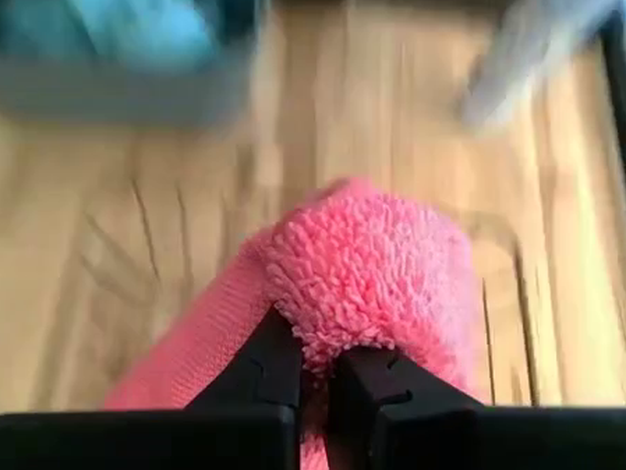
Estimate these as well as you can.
The camera sees the pink microfiber towel at column 372, row 281 at a depth of 89 mm.
The camera sees pixel column 378, row 215 at a depth of 98 mm.
The camera sees pixel column 378, row 400 at a depth of 61 mm.
The camera sees pixel column 577, row 388 at a depth of 416 mm.
The camera sees pixel column 321, row 64 at a depth of 510 mm.
The camera sees pixel column 260, row 389 at a depth of 62 mm.
